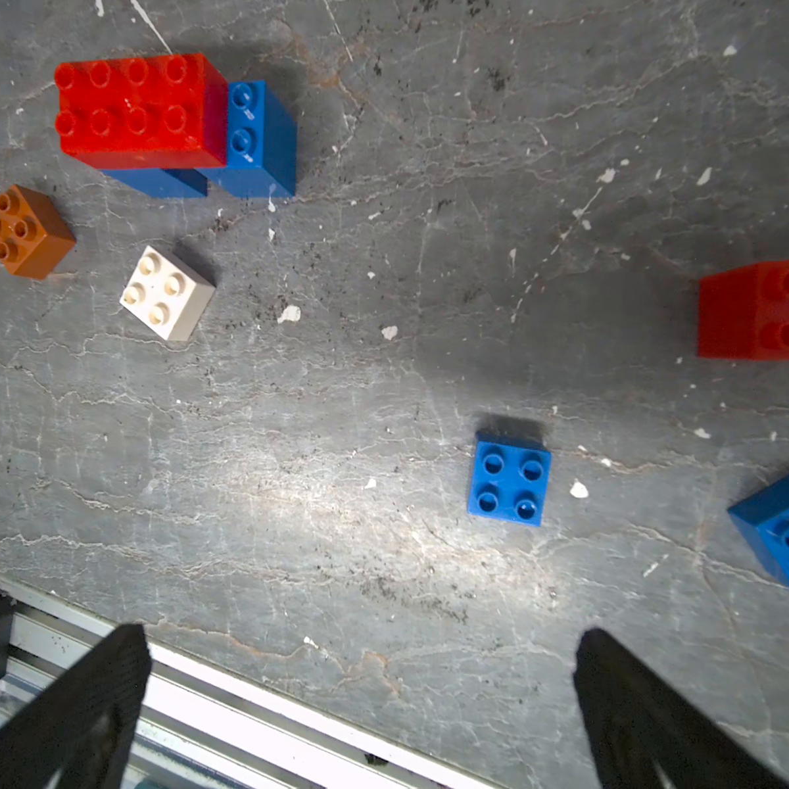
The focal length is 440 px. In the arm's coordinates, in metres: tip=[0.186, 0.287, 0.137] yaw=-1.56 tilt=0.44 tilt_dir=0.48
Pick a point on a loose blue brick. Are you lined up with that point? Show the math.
Loose blue brick: at (509, 482)
Going straight down, the gripper lands at: (423, 485)
Error right in the picture ≈ 0.039 m
Error up in the picture ≈ 0.009 m
Picture right, in the arm's axes = (cos(yaw), sin(yaw)) = (cos(-1.56), sin(-1.56)) = (0.011, -1.000)
Picture up, in the arm's axes = (-sin(yaw), cos(yaw)) = (1.000, 0.011)
Move = error right × picture right + error up × picture up = 0.039 × (0.011, -1.000) + 0.009 × (1.000, 0.011) = (0.009, -0.039) m
Target = tip + move = (0.186, 0.287) + (0.009, -0.039) = (0.195, 0.248) m
Length of the move = √(0.009² + (-0.039)²) = 0.040 m
Lined up (within 0.02 m)? 0.040 ≥ 0.02, so no
